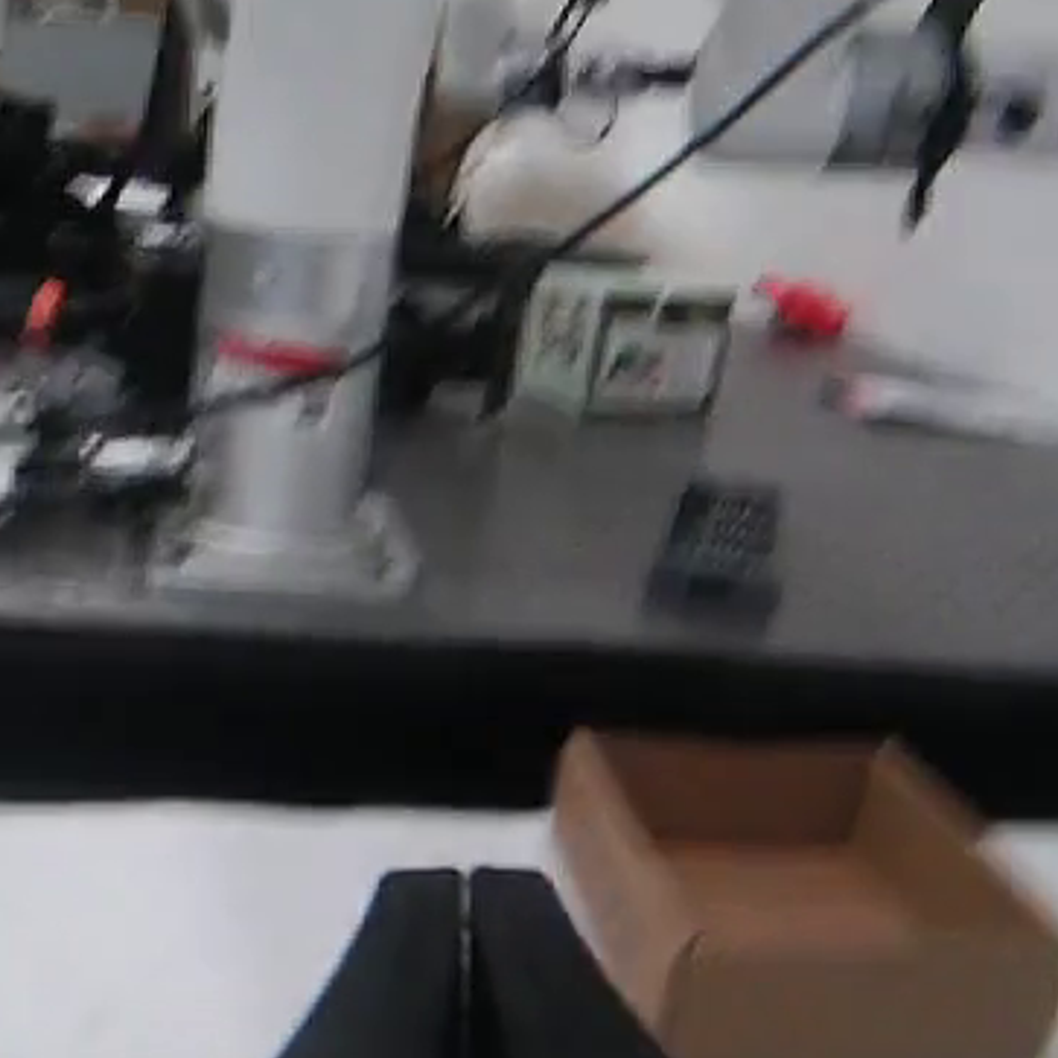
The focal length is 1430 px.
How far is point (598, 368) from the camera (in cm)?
114.8
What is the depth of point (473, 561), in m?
0.768
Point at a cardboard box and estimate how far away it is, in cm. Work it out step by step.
Pixel: (913, 945)
Edge pixels: (584, 901), (1056, 924)
Span in pixels = sqrt((1056 - 584)**2 + (924 - 901)**2) = 473 px
Physical span ~ 16.9 cm
Depth = focal length * physical span / span in pixels = 1430 * 16.9 / 473 = 51.1 cm
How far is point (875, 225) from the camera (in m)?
1.692
